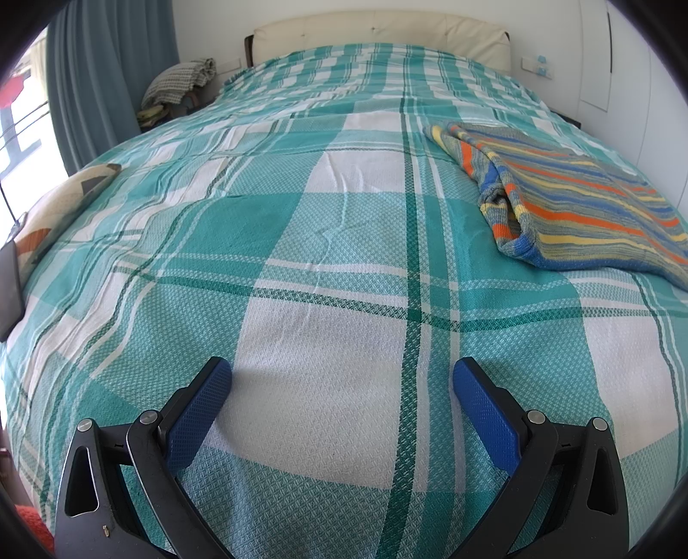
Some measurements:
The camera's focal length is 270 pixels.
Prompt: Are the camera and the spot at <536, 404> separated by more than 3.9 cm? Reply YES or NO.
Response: YES

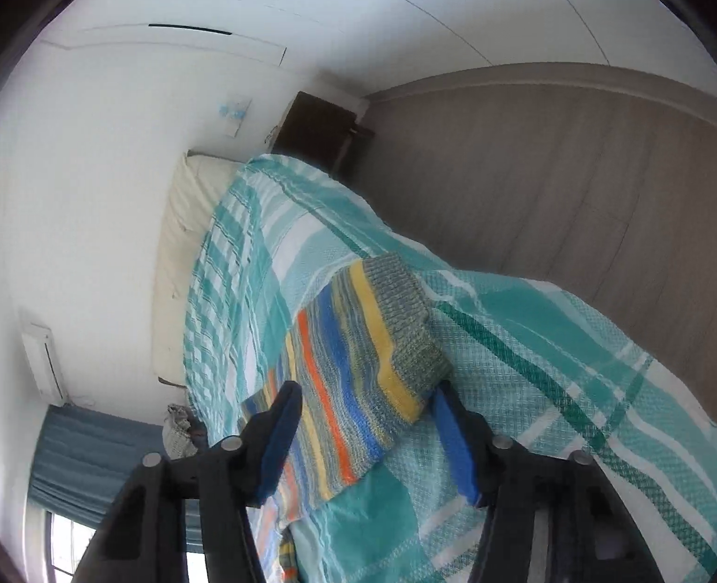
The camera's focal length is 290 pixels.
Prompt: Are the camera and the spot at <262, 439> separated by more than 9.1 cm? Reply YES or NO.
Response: NO

